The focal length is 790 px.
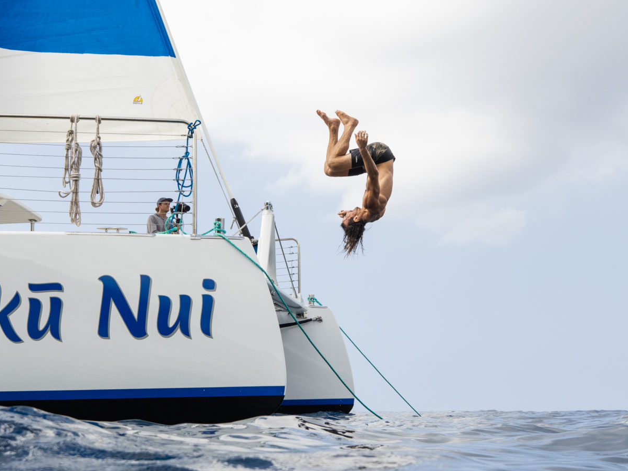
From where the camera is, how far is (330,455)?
3607 mm

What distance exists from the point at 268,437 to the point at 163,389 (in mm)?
1031

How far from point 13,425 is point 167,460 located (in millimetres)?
1136

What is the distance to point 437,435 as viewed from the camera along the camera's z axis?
549 cm

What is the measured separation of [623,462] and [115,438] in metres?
2.40

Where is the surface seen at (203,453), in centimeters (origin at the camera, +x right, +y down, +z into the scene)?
(-48, 95, 339)

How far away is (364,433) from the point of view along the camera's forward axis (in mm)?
5344

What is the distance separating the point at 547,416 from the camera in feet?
33.2

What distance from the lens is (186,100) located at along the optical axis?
7.35 m

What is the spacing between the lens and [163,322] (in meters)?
5.14

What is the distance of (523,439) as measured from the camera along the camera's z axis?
4943 millimetres

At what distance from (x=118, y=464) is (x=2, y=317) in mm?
2323

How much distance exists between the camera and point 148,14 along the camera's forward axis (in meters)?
7.35

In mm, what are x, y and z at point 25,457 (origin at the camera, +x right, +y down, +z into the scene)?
(-1154, 889, 3100)

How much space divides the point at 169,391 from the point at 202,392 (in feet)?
0.71

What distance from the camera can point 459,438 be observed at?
5177 millimetres

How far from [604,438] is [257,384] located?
2.19 meters

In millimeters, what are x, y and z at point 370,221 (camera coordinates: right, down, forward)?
(454, -103, 6421)
